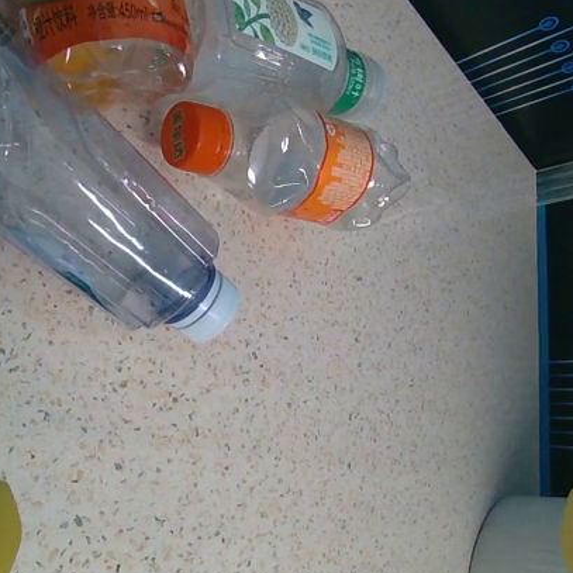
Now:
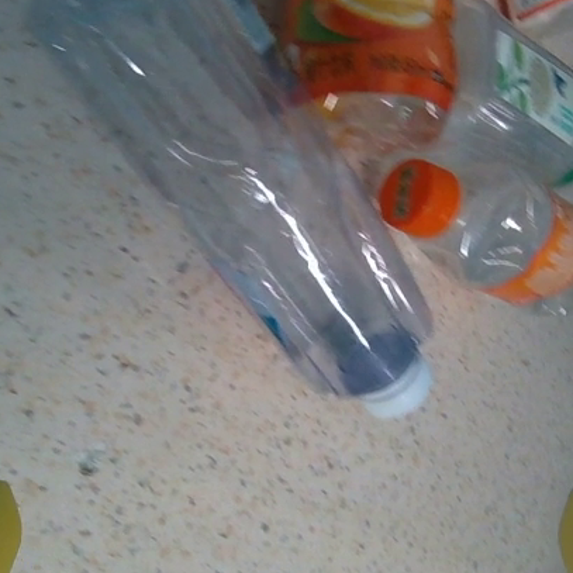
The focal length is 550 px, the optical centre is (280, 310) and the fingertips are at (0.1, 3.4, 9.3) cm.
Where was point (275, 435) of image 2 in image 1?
[108, 381]
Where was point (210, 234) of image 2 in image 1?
out of view
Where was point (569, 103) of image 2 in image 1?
[319, 32]
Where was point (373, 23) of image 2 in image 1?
out of view
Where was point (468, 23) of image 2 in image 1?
out of view
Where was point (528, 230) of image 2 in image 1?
[304, 150]
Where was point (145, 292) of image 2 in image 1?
out of view
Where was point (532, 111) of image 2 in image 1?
[279, 42]
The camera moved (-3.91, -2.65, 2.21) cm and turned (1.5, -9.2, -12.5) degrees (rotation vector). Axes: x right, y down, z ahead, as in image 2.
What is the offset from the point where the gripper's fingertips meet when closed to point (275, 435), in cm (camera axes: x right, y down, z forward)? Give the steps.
In image 1: (108, 381)
Lens distortion: small
Without the rotation = (108, 381) rotated by (-1.5, 9.2, 12.5) degrees = (188, 364)
Parallax in x = 188 - 275 = -87 px
Pixels from centre = 188 - 280 = -92 px
Depth = (focal length · move right - pixels from centre · move ahead) / parallax = (550 · (-3.91) - (-92) · 2.21) / (-87) = (-2150.5 - (-203.32)) / (-87) = -1947.18 / (-87) = 22.4 cm
Right of the camera = (x - centre x) · depth / focal length = (275 - 280) · 22.4 / 550 = -0.2 cm
Down from the camera = (y - centre y) · depth / focal length = (435 - 310) · 22.4 / 550 = 5.1 cm
From the fingertips = (right, down, depth) - fingertips = (-0.2, 5.1, 22.4) - (0.1, 3.4, 9.3) = (-0.3, 1.7, 13.1) cm
Between the fingers? no
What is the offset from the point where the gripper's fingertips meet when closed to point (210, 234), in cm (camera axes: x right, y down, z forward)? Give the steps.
In image 1: out of view, so can't triangulate
Depth ≈ 17.1 cm
Right of the camera = (x - centre x) · depth / focal length = (210 - 280) · 17.1 / 550 = -2.2 cm
Down from the camera = (y - centre y) · depth / focal length = (234 - 310) · 17.1 / 550 = -2.4 cm
From the fingertips = (right, down, depth) - fingertips = (-2.2, -2.4, 17.1) - (0.1, 3.4, 9.3) = (-2.3, -5.8, 7.8) cm
Between the fingers? no
